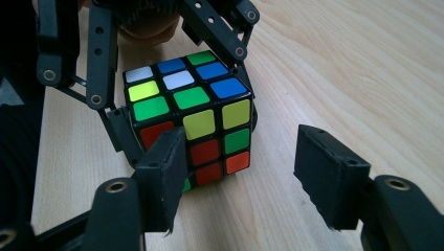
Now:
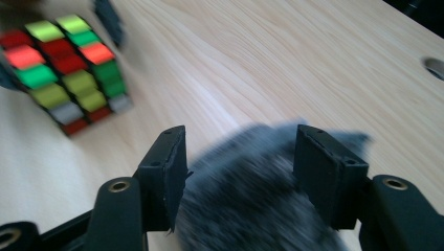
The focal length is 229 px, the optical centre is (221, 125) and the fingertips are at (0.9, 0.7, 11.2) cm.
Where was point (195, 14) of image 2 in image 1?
[321, 50]
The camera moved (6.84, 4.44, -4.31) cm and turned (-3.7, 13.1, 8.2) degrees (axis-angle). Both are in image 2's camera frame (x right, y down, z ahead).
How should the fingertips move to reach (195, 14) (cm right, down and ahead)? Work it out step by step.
Match in image 1: (321, 50)
Lens distortion: small
With the camera's turn undone = (321, 50) rotated by (3.7, -13.1, -8.2) degrees = (253, 29)
Shift in x = 253 - 195 = 58 px
Pixels from centre = 253 - 221 = 32 px
Depth = (focal length · move right - pixels from centre · move ahead) / shift = (229 · 6.84 - 32 · (-4.31)) / 58 = (1566.36 - (-137.92)) / 58 = 1704.28 / 58 = 29.4 cm
Right of the camera ≈ -3.4 cm
Down from the camera ≈ -14.5 cm
Offset = (right, down, depth) - fingertips = (-3.4, -14.5, 29.4) - (0.9, 0.7, 11.2) = (-4.3, -15.2, 18.2) cm
Would the fingertips close on that exact spot? no
